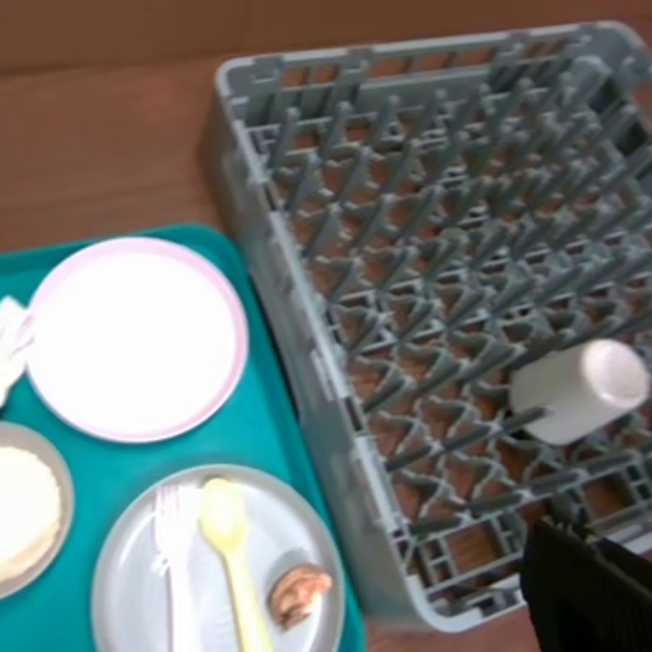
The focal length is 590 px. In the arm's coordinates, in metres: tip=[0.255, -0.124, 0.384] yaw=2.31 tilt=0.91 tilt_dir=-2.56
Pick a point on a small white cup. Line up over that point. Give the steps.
Small white cup: pixel (589, 381)
Where the gripper would land: (141, 586)
Error right in the image ≈ 0.318 m
Error up in the image ≈ 0.144 m
Image right, in the arm's axes = (cos(yaw), sin(yaw)) = (cos(2.31), sin(2.31)) = (-0.674, 0.739)
Image up, in the arm's axes = (-sin(yaw), cos(yaw)) = (-0.739, -0.674)
Move = error right × image right + error up × image up = 0.318 × (-0.674, 0.739) + 0.144 × (-0.739, -0.674) = (-0.321, 0.138) m
Goal = tip + move = (0.255, -0.124) + (-0.321, 0.138) = (-0.066, 0.014) m
Length of the move = √((-0.321)² + 0.138²) = 0.349 m
Lined up already (within 0.02 m)? 0.349 ≥ 0.02, so no
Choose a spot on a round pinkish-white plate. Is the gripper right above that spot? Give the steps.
Round pinkish-white plate: pixel (138, 354)
Where the gripper would land: (141, 586)
Error right in the image ≈ -0.018 m
Error up in the image ≈ 0.184 m
Image right, in the arm's axes = (cos(yaw), sin(yaw)) = (cos(2.31), sin(2.31)) = (-0.674, 0.739)
Image up, in the arm's axes = (-sin(yaw), cos(yaw)) = (-0.739, -0.674)
Move = error right × image right + error up × image up = -0.018 × (-0.674, 0.739) + 0.184 × (-0.739, -0.674) = (-0.124, -0.137) m
Goal = tip + move = (0.255, -0.124) + (-0.124, -0.137) = (0.131, -0.261) m
Length of the move = √((-0.124)² + (-0.137)²) = 0.185 m
Lined up (within 0.02 m)? 0.185 ≥ 0.02, so no
